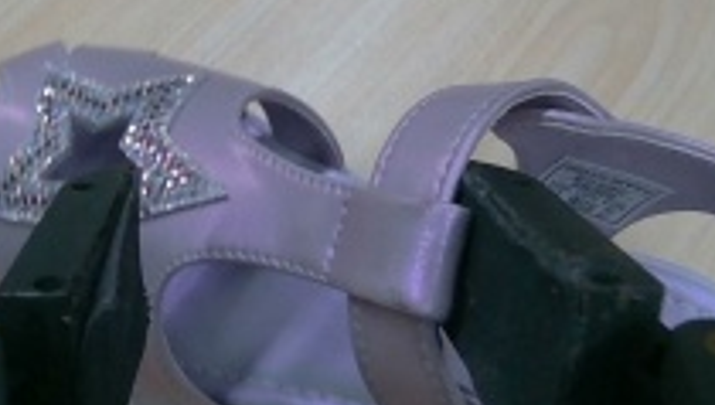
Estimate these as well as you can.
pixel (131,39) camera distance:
19.7cm
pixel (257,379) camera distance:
15.4cm
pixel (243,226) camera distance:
10.8cm
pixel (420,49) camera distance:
20.3cm
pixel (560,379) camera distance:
7.6cm
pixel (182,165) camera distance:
11.6cm
